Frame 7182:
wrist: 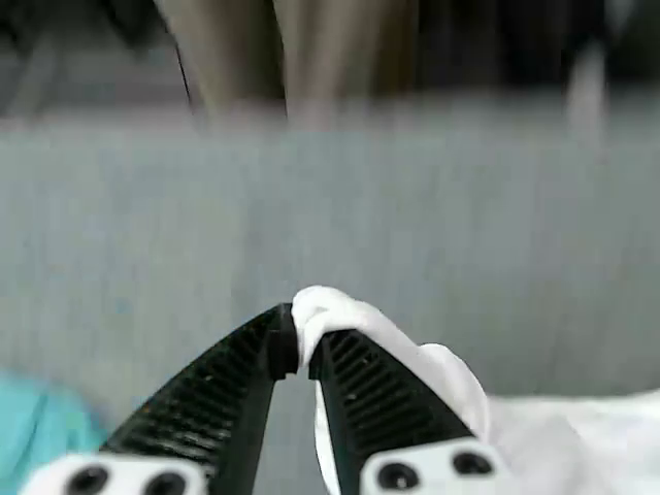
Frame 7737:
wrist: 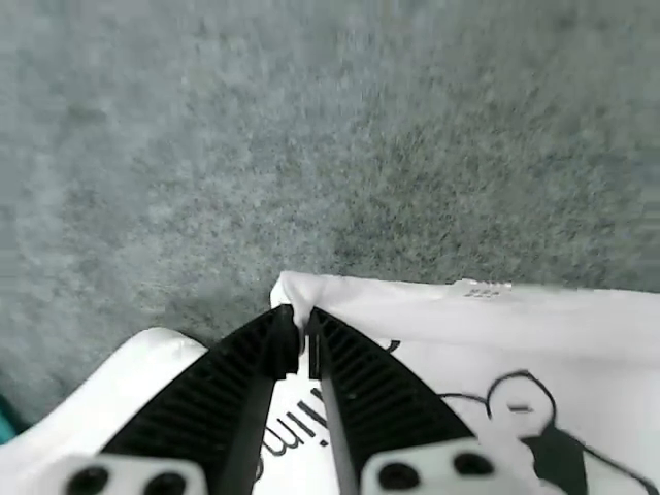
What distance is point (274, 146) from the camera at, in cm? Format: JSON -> {"estimate_cm": 18.2}
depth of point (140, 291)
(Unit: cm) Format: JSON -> {"estimate_cm": 19.1}
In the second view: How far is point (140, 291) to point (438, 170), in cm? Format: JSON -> {"estimate_cm": 12.8}
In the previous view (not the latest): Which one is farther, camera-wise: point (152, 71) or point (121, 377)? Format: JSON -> {"estimate": "point (152, 71)"}
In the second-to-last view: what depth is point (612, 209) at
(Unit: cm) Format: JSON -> {"estimate_cm": 40.8}
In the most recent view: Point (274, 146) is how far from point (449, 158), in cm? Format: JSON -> {"estimate_cm": 6.7}
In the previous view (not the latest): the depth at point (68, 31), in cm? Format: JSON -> {"estimate_cm": 147.3}
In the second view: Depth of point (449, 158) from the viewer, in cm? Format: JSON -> {"estimate_cm": 17.8}
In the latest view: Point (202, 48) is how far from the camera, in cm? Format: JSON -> {"estimate_cm": 17.8}
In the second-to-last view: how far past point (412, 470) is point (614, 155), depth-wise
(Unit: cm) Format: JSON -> {"estimate_cm": 34.3}
